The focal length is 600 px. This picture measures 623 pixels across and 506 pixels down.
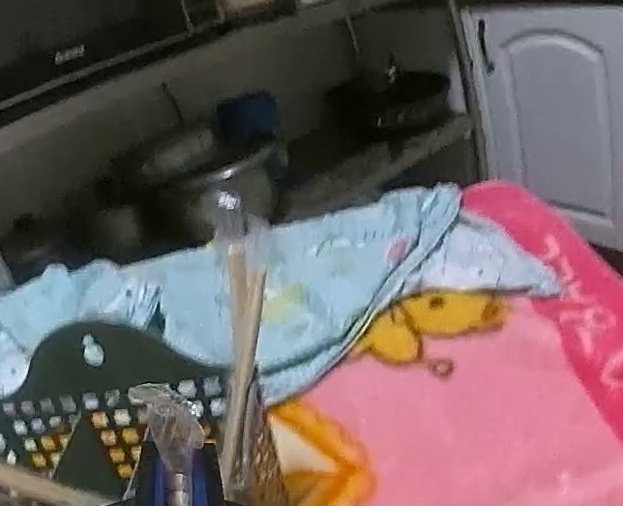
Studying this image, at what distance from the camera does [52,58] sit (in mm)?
756

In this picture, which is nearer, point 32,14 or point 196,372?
point 196,372

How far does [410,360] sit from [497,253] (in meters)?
0.17

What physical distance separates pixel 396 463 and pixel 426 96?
1133mm

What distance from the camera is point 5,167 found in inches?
42.04

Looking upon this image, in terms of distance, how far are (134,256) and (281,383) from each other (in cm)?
70.4

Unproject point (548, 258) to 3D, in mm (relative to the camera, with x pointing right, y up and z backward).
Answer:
(232, -1, -544)

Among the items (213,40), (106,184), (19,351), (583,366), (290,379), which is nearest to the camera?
(583,366)

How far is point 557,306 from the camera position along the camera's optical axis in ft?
1.57

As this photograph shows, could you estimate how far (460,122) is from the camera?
1422 millimetres

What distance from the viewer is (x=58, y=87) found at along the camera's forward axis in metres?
0.79

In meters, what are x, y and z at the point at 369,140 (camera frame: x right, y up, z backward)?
(0.141, 0.264, -1.391)

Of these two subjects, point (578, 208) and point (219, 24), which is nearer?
point (219, 24)

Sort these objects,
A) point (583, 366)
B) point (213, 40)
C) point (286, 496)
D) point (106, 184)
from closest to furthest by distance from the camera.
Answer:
point (286, 496) < point (583, 366) < point (213, 40) < point (106, 184)

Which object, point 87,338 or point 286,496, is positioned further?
point 286,496

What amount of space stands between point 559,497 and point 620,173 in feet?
3.82

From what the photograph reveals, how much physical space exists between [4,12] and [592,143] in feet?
4.02

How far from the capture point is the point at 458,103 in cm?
147.3

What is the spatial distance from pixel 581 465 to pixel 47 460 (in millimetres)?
345

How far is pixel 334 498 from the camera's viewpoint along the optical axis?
0.36m

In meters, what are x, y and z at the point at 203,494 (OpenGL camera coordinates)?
(-0.018, -0.042, -0.096)

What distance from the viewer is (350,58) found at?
163.4cm

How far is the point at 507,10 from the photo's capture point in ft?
4.14
